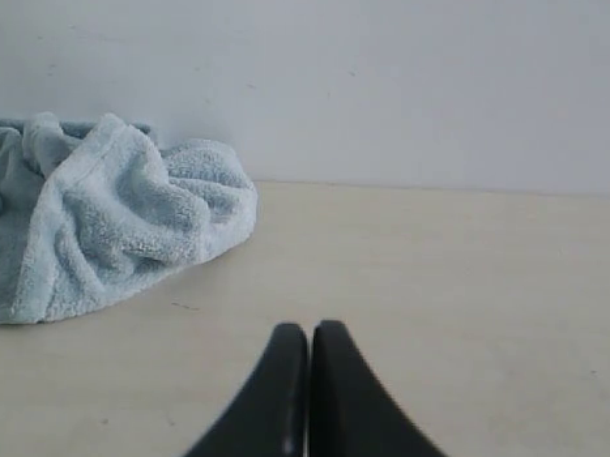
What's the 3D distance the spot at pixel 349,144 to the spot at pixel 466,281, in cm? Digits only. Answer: 21.6
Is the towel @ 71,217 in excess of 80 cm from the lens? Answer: no
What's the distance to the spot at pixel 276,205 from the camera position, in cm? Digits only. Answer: 65.0
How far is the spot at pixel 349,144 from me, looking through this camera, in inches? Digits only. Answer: 26.8
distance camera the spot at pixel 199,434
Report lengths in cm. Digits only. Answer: 38.2
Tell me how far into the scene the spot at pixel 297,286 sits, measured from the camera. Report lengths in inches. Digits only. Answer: 20.4
